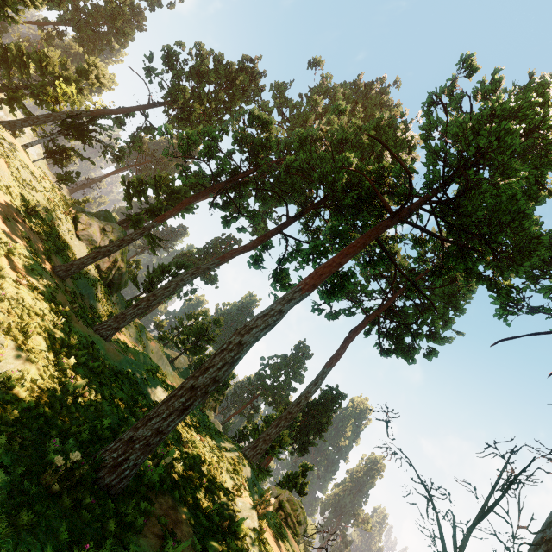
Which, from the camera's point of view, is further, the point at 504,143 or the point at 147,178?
the point at 147,178

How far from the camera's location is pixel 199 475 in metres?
10.7

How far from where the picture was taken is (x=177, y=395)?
24.4 feet

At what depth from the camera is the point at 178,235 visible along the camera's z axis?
79875 mm

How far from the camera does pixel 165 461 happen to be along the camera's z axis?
856cm

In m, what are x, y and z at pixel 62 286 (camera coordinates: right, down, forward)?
(-11.28, 0.57, 14.58)

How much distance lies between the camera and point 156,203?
91.8ft

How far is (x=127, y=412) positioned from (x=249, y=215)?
48.6 feet

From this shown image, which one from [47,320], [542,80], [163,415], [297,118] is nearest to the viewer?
[163,415]

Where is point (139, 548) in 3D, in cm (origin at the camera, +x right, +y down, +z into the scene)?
(-276, 552, 558)

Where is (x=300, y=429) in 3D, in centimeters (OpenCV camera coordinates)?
(444, 2782, 4988)

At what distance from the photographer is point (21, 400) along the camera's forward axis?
6961 mm

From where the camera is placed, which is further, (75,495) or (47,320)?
(47,320)

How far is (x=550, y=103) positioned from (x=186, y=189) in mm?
27377

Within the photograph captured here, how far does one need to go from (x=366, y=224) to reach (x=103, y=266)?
21.3 meters

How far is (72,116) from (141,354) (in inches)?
972

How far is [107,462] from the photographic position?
643cm

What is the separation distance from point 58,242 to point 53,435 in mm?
16041

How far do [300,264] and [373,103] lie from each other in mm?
41430

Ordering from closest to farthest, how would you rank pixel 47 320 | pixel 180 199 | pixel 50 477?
pixel 50 477 < pixel 47 320 < pixel 180 199

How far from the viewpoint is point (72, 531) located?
4930 millimetres

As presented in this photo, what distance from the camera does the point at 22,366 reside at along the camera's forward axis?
759 centimetres
